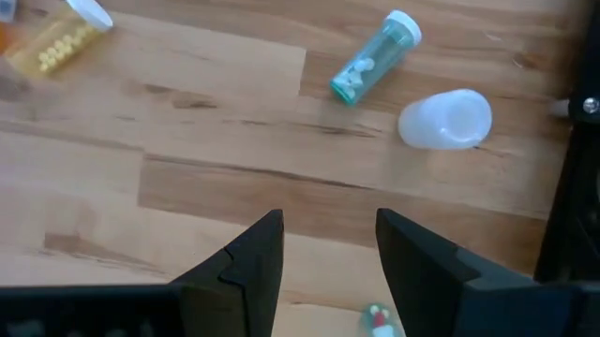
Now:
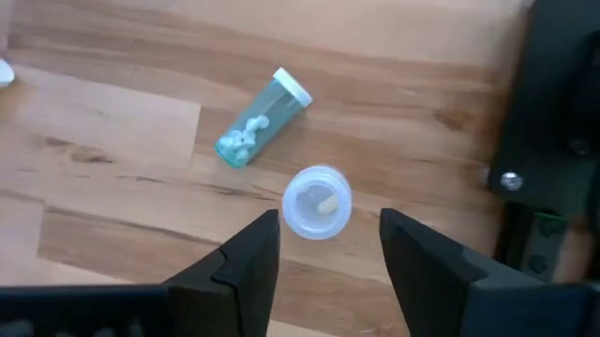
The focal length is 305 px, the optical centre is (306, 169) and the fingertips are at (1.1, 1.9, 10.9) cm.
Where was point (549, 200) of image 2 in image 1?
out of view
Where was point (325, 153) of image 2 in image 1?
[423, 93]
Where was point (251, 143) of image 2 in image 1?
[360, 84]
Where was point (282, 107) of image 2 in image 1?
[390, 49]
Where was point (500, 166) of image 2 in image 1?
[581, 93]
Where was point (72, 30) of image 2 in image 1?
out of view
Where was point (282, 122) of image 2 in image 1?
[390, 63]
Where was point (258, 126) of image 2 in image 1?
[364, 68]
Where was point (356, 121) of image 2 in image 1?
[450, 63]
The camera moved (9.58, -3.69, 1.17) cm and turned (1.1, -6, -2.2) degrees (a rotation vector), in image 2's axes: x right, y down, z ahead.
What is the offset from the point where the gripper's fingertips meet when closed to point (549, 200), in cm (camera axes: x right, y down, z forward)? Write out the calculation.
Match in image 1: out of view, so can't triangulate
Estimated depth ≈ 16.2 cm
Right of the camera ≈ 13.1 cm
Down from the camera ≈ 1.7 cm
From the fingertips = (right, down, depth) − fingertips = (13.1, 1.7, 16.2) − (1.1, 1.9, 10.9) = (12.0, -0.2, 5.3) cm
Between the fingers? no
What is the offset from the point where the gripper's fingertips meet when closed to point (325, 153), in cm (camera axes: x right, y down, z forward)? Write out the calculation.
Match in image 1: (423, 93)
Lens distortion: small
Corrected for the turn = (423, 93) rotated by (-1.1, 6, 2.2) degrees = (464, 101)
Shift in x = 464 − 325 = 139 px
Pixels from centre = 464 − 306 = 158 px
Depth = (focal length × move right − pixels from centre × move ahead) / shift = (305 × 9.58 − 158 × 1.17) / 139 = (2921.9 − 184.86) / 139 = 2737.04 / 139 = 19.7 cm
Right of the camera = (x − centre x) × depth / focal length = (325 − 306) × 19.7 / 305 = 1.2 cm
Down from the camera = (y − centre y) × depth / focal length = (153 − 169) × 19.7 / 305 = -1.0 cm
From the fingertips = (right, down, depth) − fingertips = (1.2, -1.0, 19.7) − (1.1, 1.9, 10.9) = (0.1, -2.9, 8.8) cm
Between the fingers? no
